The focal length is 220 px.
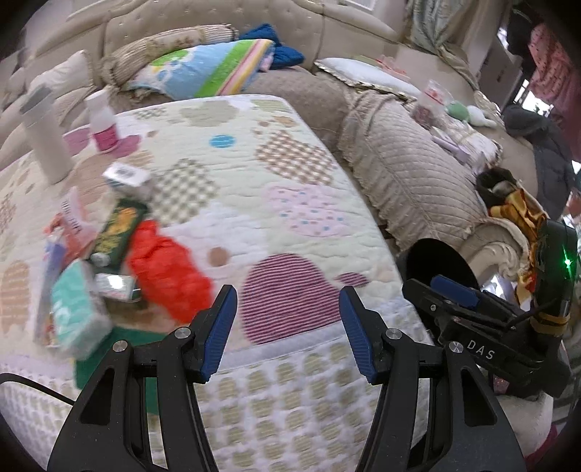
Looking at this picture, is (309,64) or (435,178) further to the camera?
(309,64)

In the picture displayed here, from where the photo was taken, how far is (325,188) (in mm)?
301

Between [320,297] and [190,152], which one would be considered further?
[190,152]

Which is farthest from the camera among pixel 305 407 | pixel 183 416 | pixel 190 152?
pixel 190 152

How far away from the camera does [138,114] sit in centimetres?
33.9

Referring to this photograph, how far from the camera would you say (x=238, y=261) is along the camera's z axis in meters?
0.216

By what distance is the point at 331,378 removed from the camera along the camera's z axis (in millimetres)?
168

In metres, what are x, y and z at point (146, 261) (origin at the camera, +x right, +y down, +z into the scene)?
(-0.112, 0.019, 0.152)

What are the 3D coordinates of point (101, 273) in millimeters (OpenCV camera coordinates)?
(-175, 34, 154)

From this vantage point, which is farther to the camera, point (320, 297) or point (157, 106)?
point (157, 106)

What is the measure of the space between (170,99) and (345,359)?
97.2 cm

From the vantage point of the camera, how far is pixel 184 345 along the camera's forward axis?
69 mm

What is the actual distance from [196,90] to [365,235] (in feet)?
2.793

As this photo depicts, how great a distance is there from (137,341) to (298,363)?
0.134 metres

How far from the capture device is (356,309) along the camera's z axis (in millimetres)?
94

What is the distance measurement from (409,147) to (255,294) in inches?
34.12

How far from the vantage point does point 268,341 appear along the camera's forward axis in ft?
0.586

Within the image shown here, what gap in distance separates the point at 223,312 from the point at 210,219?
6.38 inches

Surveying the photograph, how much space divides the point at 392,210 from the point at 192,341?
93.4 centimetres

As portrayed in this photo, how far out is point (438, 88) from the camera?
735mm

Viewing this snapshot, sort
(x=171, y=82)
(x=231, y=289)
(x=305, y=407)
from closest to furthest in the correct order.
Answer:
(x=231, y=289)
(x=305, y=407)
(x=171, y=82)

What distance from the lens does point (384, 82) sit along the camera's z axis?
1.036m

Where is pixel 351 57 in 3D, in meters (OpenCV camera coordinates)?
(0.488, -1.374, 1.252)
